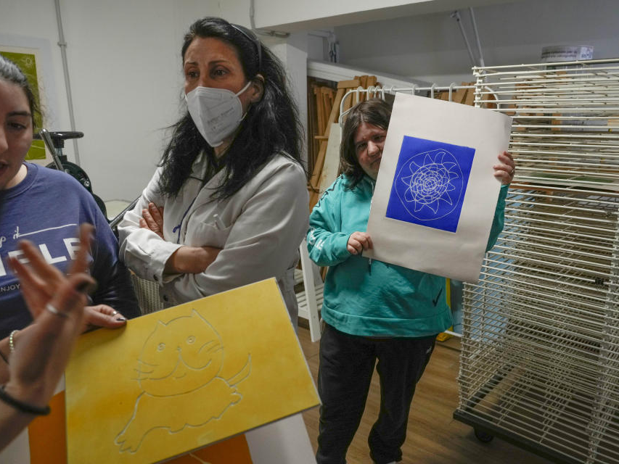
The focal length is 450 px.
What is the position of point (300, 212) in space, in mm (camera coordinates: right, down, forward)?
(-21, -48, 1062)

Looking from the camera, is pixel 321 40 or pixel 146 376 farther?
pixel 321 40

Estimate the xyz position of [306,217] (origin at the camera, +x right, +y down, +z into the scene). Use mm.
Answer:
(-7, -37, 1097)

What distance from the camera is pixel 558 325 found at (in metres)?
1.93

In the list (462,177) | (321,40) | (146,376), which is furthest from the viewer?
(321,40)

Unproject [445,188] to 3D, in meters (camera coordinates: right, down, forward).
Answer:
(0.39, -0.13, 1.29)

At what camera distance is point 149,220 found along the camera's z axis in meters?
1.22

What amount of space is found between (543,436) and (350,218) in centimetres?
122

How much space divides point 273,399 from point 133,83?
3.24m

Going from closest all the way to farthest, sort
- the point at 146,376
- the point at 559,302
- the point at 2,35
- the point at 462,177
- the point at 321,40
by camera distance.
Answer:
1. the point at 146,376
2. the point at 462,177
3. the point at 559,302
4. the point at 2,35
5. the point at 321,40

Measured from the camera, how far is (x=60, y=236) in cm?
94

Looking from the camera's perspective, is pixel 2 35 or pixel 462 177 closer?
pixel 462 177

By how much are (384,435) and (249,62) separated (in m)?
1.38

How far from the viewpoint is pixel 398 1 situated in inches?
95.6

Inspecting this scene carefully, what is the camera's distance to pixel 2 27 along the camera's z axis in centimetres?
267

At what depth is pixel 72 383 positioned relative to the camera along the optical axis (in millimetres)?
703

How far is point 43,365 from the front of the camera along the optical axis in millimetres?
491

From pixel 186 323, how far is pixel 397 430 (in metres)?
1.20

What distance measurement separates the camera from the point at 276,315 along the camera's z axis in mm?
763

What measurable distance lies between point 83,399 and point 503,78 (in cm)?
168

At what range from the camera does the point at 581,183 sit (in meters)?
1.57

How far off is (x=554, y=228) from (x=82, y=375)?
1.90 meters

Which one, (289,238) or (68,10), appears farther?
(68,10)
